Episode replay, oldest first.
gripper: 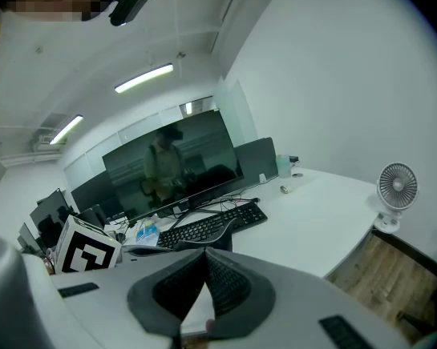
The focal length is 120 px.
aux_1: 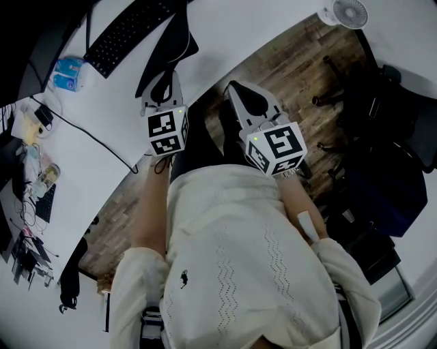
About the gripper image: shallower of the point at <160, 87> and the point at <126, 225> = point at <126, 225>
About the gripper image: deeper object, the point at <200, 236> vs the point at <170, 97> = point at <170, 97>
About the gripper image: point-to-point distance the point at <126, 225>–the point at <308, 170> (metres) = 1.24
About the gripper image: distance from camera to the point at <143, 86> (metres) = 2.31
